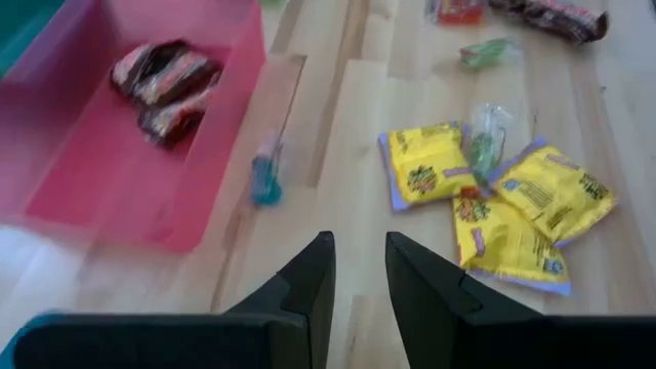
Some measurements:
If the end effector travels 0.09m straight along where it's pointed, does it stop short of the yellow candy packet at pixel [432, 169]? yes
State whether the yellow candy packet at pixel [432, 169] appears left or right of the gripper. right
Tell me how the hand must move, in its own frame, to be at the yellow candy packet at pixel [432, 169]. right 0.070m / down 0.021m / forward 0.157m
